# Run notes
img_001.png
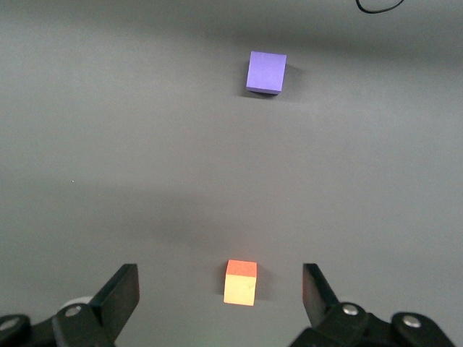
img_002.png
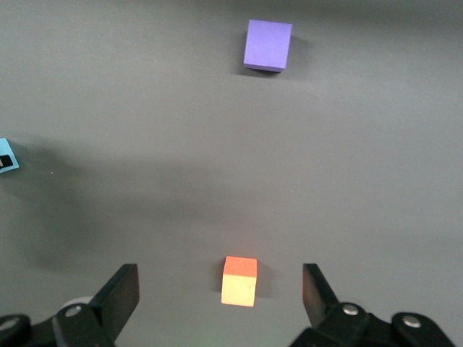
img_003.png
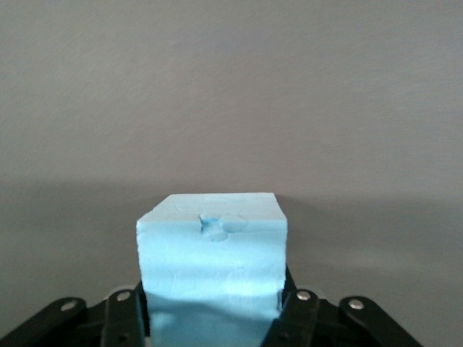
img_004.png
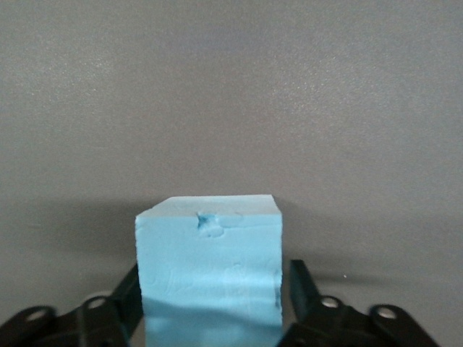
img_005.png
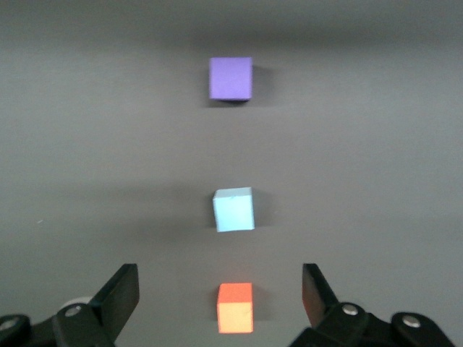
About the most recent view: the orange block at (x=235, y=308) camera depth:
19.7 inches
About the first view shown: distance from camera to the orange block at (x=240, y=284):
21.6 inches
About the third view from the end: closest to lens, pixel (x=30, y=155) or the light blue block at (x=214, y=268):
The light blue block at (x=214, y=268)
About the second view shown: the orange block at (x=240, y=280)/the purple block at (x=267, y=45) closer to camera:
The purple block
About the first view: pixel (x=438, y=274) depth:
22.7 inches
